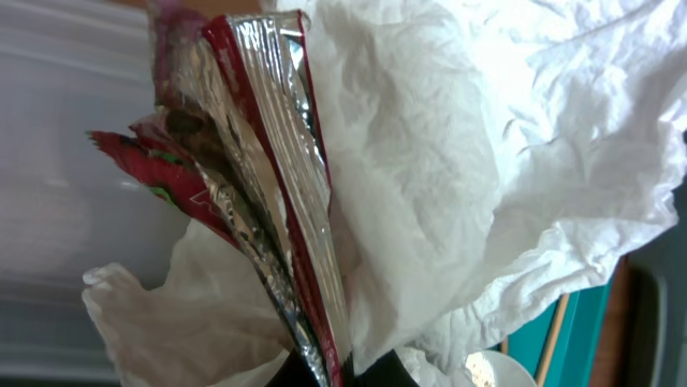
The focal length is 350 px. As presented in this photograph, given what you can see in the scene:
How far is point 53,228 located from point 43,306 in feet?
0.193

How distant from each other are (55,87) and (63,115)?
0.069ft

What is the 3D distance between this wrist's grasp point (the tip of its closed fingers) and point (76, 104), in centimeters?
27.9

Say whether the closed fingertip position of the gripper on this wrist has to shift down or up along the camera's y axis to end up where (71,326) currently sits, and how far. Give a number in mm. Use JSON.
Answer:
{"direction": "down", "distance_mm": 66}

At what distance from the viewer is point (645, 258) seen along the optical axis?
0.322 meters

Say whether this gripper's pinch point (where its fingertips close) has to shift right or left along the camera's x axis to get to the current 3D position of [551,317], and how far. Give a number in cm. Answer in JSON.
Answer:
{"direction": "right", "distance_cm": 19.6}

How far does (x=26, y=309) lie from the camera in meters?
0.255

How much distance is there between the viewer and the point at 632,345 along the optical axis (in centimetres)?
34.0

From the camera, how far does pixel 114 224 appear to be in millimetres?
265

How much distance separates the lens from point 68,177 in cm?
26.1

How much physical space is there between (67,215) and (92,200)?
0.020 metres

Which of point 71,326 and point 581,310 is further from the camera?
point 581,310

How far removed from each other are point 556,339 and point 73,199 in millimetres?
432

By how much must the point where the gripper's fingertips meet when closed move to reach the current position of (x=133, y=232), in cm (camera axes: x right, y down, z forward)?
(-16.1, -0.4, 17.1)

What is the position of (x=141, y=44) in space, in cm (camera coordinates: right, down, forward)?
(-15.7, -11.5, 26.6)

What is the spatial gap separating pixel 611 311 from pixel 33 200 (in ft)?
1.679

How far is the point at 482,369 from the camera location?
283 mm

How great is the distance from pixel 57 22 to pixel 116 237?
165mm

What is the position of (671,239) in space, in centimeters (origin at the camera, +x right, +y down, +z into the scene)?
(28.7, 3.9, 30.4)

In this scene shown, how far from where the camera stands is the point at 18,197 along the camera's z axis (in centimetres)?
25.3

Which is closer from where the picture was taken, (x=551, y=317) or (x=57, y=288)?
(x=57, y=288)

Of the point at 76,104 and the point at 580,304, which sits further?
the point at 580,304

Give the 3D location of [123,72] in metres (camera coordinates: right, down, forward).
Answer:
(-0.168, -0.092, 0.262)

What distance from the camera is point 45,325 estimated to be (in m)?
0.258

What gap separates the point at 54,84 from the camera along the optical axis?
257 mm
